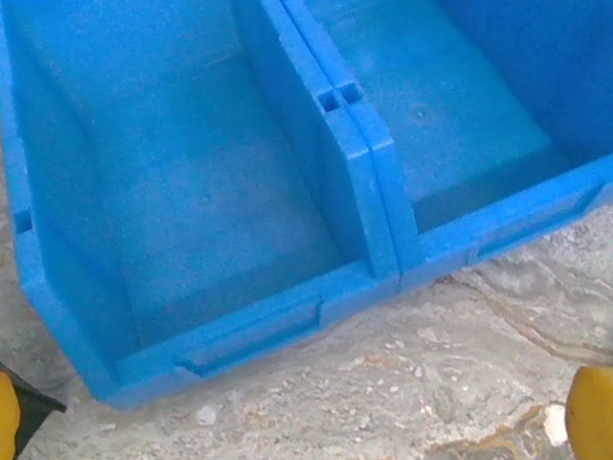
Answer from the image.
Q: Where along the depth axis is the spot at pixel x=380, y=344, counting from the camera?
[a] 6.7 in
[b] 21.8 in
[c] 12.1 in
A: [c]
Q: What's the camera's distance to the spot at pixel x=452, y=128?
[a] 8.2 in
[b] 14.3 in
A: [b]
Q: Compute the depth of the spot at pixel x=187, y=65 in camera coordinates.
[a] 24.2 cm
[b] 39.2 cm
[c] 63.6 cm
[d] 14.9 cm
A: [b]
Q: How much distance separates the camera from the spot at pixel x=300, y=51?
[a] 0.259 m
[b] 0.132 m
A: [a]
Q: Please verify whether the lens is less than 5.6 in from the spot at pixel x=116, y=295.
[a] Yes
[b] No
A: [b]
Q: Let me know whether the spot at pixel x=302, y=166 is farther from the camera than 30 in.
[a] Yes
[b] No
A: [b]
